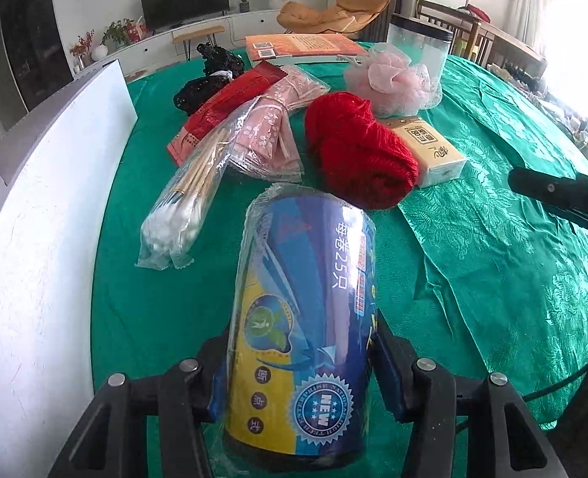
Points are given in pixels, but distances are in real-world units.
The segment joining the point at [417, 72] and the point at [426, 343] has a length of 259 mm.
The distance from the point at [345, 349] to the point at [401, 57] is 293 mm.
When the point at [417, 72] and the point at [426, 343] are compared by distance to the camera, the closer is the point at [426, 343].
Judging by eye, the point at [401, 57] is 215 mm from the camera.
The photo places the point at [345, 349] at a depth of 80 mm.
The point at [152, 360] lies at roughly 123 mm from the camera.
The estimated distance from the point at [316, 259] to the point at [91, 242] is 184 mm.
